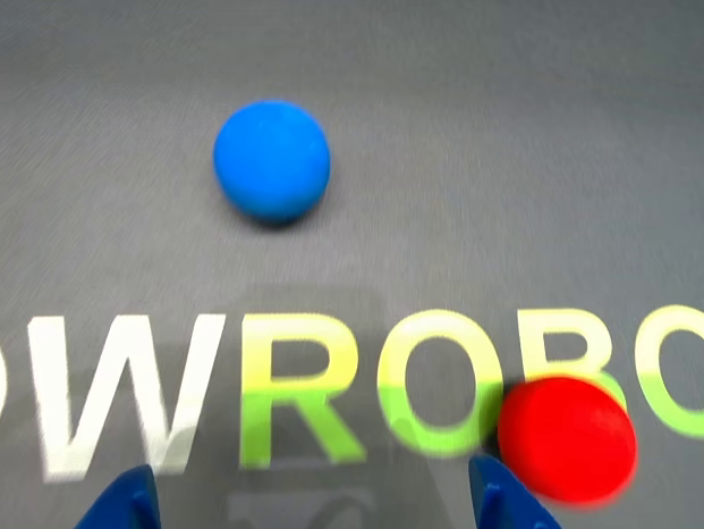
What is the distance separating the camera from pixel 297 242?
129 mm

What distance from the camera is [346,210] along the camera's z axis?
0.434 feet

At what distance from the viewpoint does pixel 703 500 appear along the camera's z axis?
0.125 meters

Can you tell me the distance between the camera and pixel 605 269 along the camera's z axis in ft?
0.464
